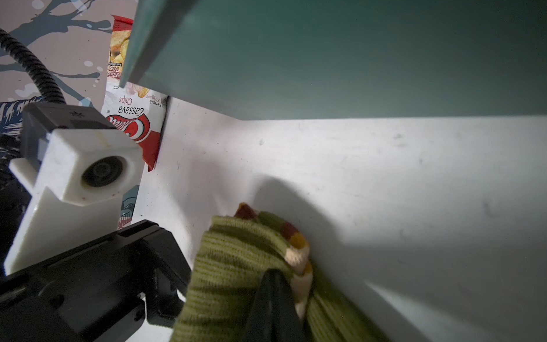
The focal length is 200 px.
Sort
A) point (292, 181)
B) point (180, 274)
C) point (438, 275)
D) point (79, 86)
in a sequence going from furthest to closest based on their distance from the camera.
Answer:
point (79, 86) > point (180, 274) > point (292, 181) > point (438, 275)

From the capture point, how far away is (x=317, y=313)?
79mm

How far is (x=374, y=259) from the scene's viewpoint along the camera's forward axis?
0.07 m

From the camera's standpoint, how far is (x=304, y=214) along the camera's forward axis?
0.336ft

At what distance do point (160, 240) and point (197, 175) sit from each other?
8.8 cm

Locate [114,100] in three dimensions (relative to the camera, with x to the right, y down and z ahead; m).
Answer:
(-0.334, -0.138, 0.411)

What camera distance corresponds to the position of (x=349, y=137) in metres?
0.09

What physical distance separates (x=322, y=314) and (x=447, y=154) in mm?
70

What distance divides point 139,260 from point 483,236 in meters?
0.19

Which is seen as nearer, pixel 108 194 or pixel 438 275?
pixel 438 275

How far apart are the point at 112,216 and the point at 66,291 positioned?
0.04 metres

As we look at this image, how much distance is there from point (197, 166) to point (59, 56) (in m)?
0.49

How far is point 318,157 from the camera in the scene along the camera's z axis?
0.10 meters

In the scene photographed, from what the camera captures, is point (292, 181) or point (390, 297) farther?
point (292, 181)

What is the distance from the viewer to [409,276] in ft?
0.22

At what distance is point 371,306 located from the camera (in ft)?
0.24

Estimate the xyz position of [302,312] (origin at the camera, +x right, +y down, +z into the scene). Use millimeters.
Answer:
(12, 54, 81)

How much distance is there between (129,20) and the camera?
39.4cm

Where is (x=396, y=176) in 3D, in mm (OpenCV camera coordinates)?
(45, 2, 71)

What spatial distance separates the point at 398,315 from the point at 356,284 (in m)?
0.02

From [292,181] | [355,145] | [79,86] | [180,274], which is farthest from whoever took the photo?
[79,86]

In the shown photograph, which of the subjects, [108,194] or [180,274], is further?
[180,274]

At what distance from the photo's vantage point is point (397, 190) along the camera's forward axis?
0.07 meters
